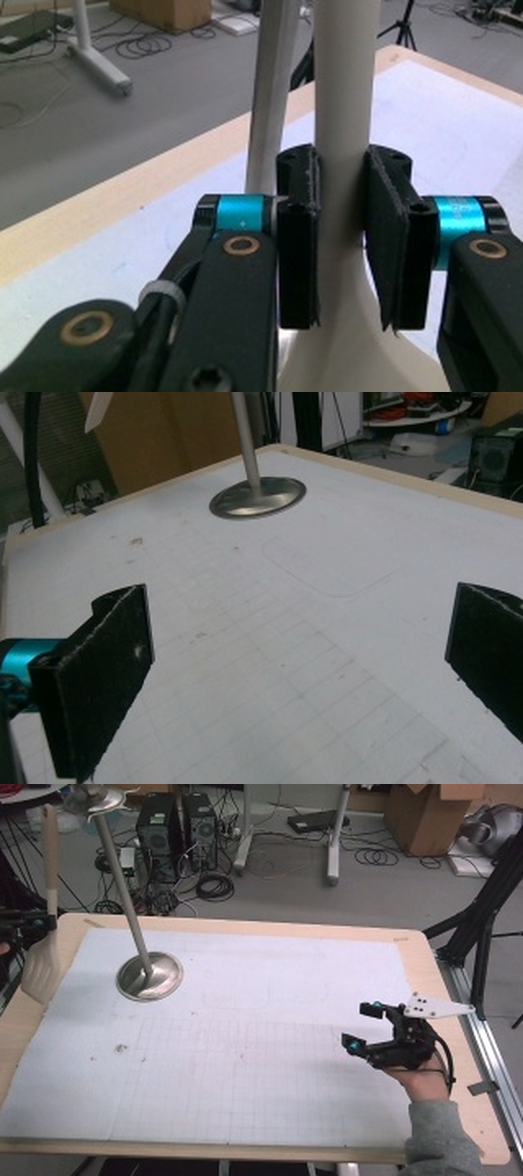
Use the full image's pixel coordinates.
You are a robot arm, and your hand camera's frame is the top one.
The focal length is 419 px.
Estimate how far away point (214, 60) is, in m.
2.098
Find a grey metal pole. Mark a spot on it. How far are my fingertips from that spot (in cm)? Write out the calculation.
Where the fingertips would meet: pixel (335, 189), depth ≈ 11.4 cm
Grey metal pole: pixel (277, 54), depth ≈ 20.1 cm
Ahead = object depth − fingertip depth = 20.1 − 11.4 = 8.7 cm
Right of the fingertips ≈ -2.0 cm
Down from the fingertips ≈ -5.9 cm
Straight-line distance = √(ahead² + right² + down²) = √(8.7² + (-2.0)² + (-5.9)²) = 10.7 cm
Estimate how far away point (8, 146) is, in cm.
137.7
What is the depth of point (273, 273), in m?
0.064
